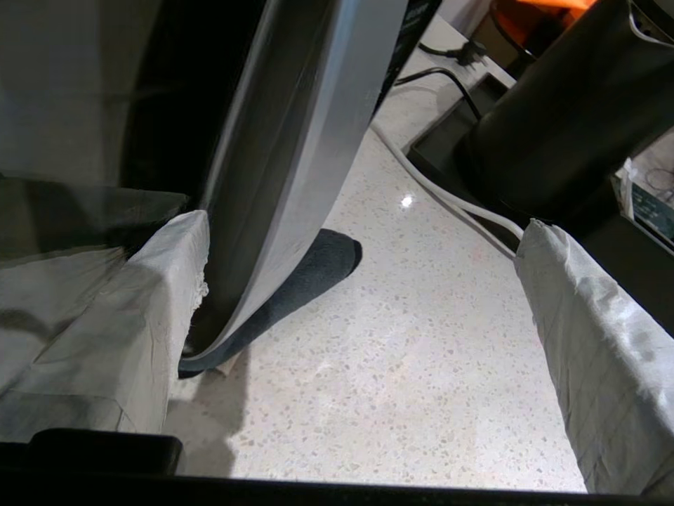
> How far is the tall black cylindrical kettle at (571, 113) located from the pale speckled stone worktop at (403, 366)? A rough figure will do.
26 cm.
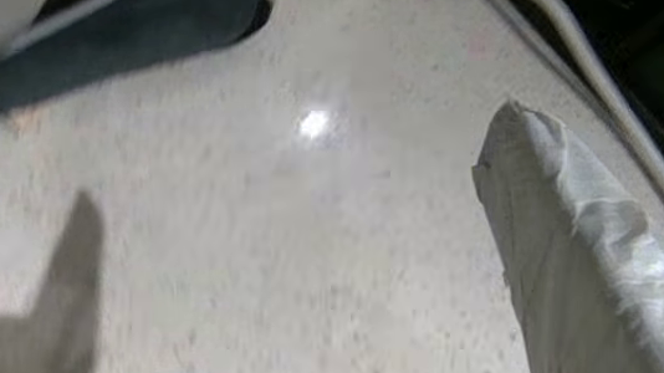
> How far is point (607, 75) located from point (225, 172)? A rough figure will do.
24 cm.
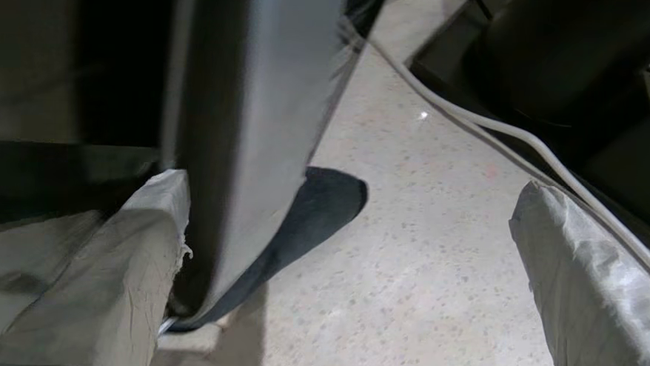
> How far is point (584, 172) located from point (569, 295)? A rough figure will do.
36 cm.
